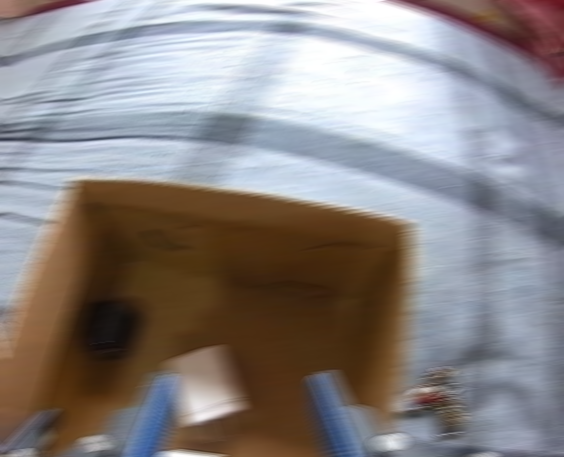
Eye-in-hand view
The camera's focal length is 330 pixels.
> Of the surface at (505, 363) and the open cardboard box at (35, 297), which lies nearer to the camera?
the open cardboard box at (35, 297)
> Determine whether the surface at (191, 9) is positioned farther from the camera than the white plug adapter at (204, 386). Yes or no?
yes
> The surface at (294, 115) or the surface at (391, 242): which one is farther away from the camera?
the surface at (294, 115)
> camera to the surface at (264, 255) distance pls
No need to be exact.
23 cm
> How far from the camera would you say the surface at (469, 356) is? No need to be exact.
24 cm
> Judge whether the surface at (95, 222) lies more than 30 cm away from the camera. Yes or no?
no
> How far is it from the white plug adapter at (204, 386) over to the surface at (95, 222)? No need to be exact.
14 cm
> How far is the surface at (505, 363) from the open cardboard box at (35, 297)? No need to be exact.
38 cm
